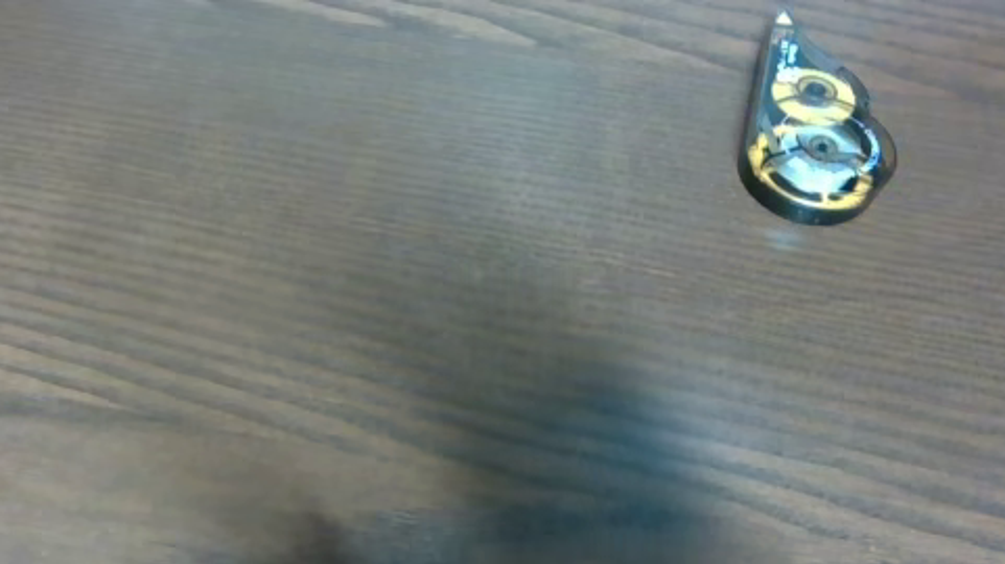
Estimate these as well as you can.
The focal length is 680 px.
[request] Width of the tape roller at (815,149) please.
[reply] around 5.7 cm
